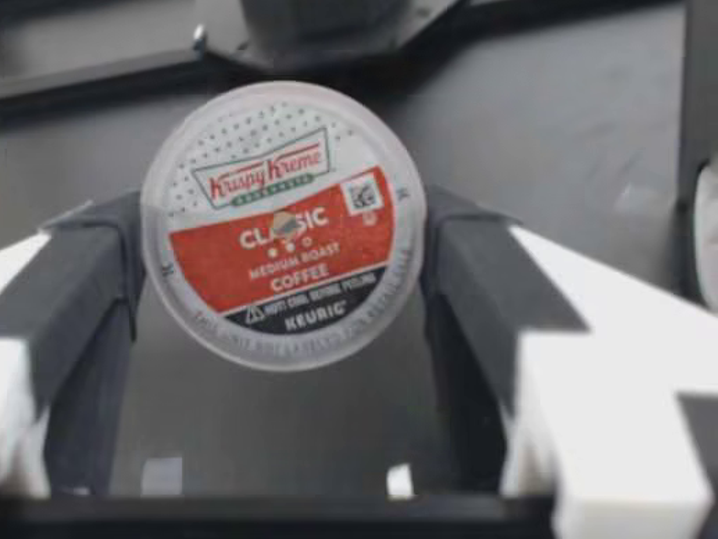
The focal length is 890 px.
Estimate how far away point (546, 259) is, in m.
0.089
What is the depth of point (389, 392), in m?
0.412
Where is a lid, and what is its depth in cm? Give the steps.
Pixel: (284, 197)
Edges: (284, 82), (284, 370)
Size in pixels = 370 - 82 = 288 px
Real size ~ 3.8 cm
Depth = focal length * real size / size in pixels = 890 * 3.8 / 288 = 11.7 cm
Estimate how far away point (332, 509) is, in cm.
6.3
